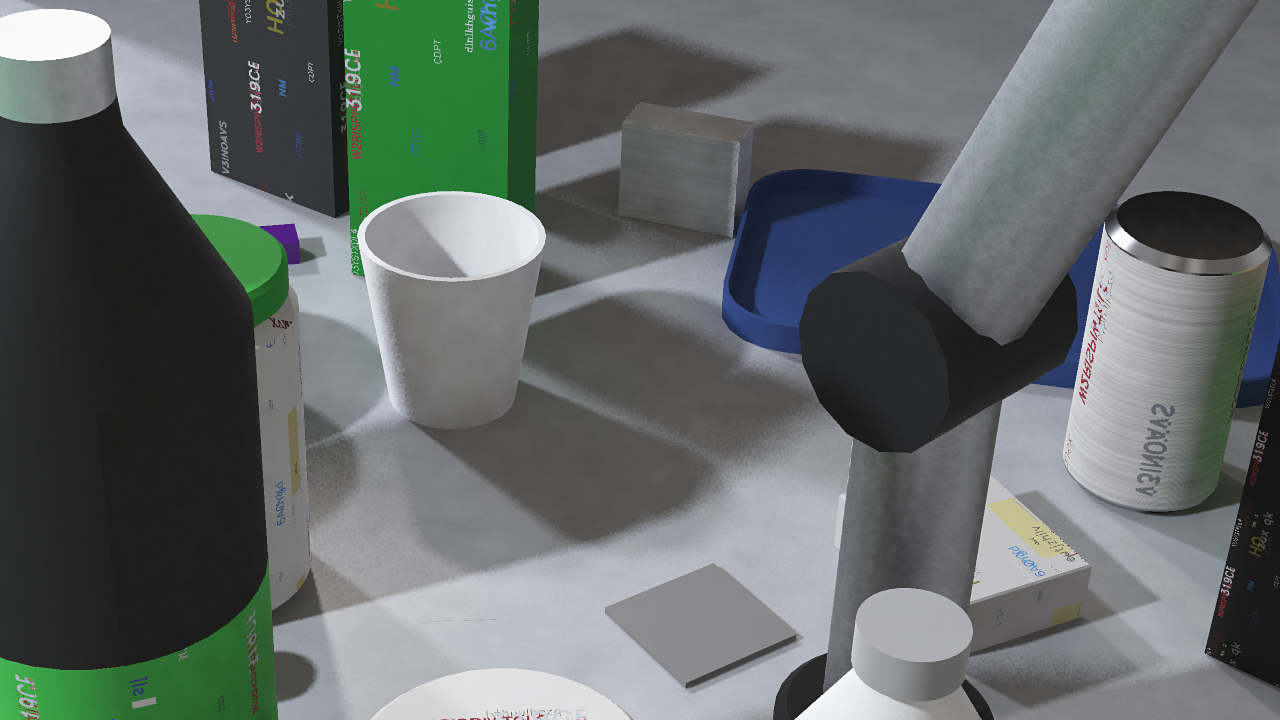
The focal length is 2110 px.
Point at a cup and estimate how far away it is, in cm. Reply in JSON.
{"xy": [451, 321], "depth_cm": 87.9}
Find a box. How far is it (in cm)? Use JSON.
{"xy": [685, 169], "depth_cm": 106.4}
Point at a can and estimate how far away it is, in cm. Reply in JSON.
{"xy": [1164, 350], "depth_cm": 84.2}
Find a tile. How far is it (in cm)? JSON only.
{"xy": [700, 625], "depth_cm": 80.7}
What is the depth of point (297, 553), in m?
0.801
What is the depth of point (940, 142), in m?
1.182
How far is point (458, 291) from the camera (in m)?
0.869
